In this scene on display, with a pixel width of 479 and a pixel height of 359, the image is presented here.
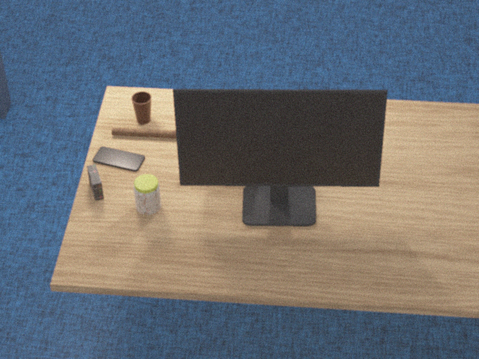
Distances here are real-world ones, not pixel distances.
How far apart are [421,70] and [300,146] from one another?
202.1cm

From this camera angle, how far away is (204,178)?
3.38 metres

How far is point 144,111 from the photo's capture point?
145.65 inches

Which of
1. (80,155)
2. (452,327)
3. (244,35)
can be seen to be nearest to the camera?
(452,327)

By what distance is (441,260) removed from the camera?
10.791ft

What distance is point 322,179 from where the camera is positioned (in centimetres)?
337.3

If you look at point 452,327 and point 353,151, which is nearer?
point 353,151

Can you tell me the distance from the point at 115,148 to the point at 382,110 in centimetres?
92.8

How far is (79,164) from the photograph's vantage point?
15.613 ft

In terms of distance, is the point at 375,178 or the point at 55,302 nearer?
the point at 375,178

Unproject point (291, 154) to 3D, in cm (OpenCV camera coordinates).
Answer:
(14.9, -7.2, 330.7)

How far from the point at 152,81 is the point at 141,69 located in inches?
4.00

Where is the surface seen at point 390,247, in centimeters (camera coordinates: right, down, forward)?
(43.6, 19.6, 333.1)

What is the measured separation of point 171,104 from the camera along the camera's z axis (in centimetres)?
381.5

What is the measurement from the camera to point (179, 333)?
4104mm

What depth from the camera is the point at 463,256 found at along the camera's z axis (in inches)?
129.92

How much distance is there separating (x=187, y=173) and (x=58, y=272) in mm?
468
